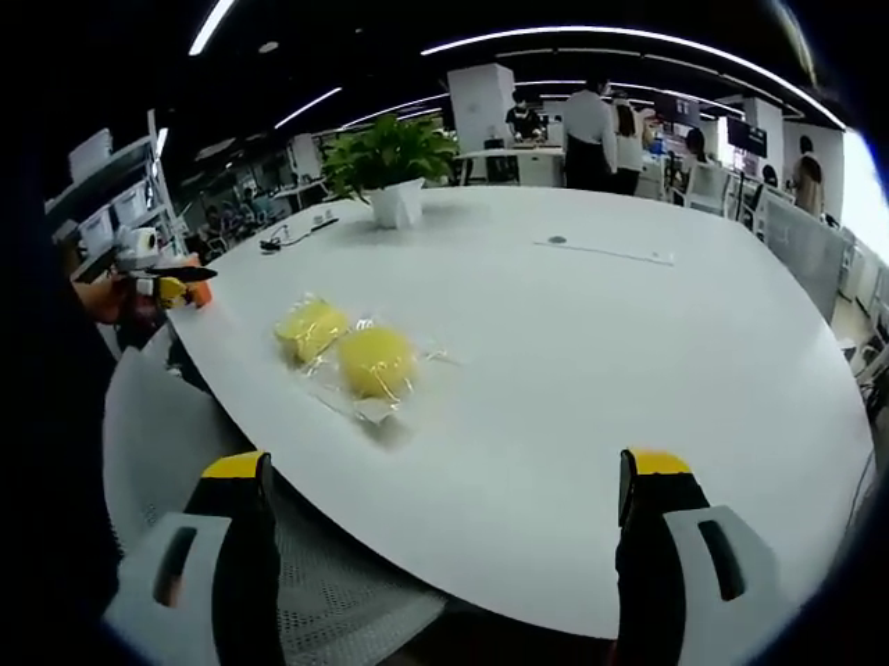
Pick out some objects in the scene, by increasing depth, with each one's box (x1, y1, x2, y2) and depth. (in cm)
- yellow plastic-wrapped sponge: [338, 326, 415, 400]; 28.9 cm
- yellow plastic-wrapped sponge: [275, 300, 349, 364]; 36.0 cm
- green potted plant: [324, 115, 457, 228]; 62.8 cm
- black cable: [260, 218, 339, 254]; 91.9 cm
- white cabinet: [517, 154, 563, 187]; 266.2 cm

